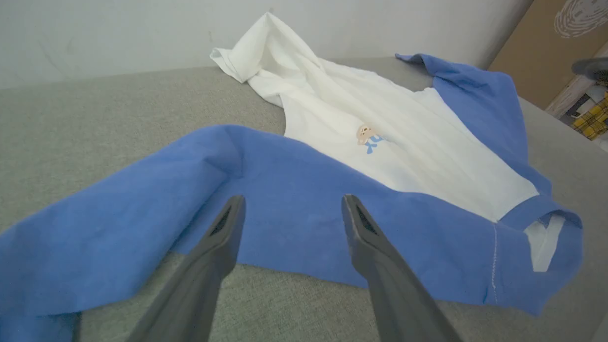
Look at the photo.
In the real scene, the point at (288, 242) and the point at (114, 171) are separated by 13.6 centimeters, point to point.
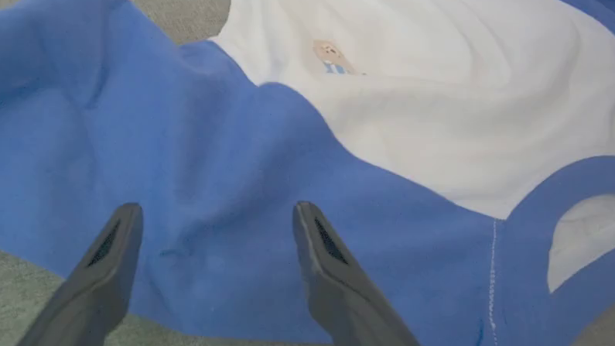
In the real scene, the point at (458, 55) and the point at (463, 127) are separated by 5.5 centimeters, point to point.
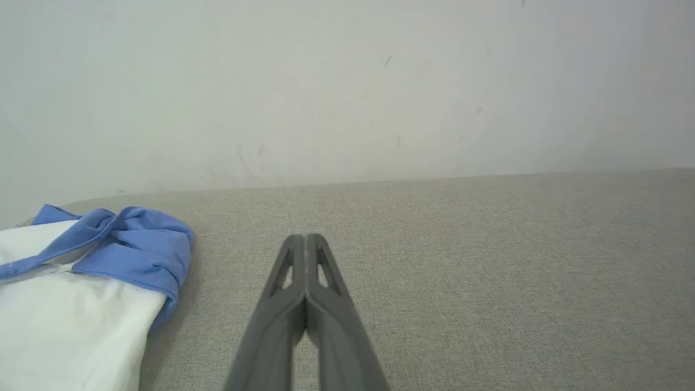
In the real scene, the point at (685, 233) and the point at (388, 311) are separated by 31.7 centimeters, point to point.
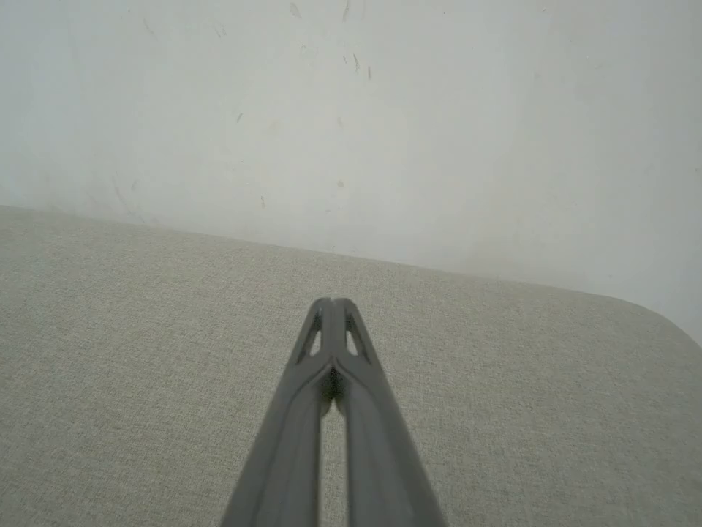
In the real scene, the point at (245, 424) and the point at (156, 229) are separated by 33.4 centimeters, point to point.
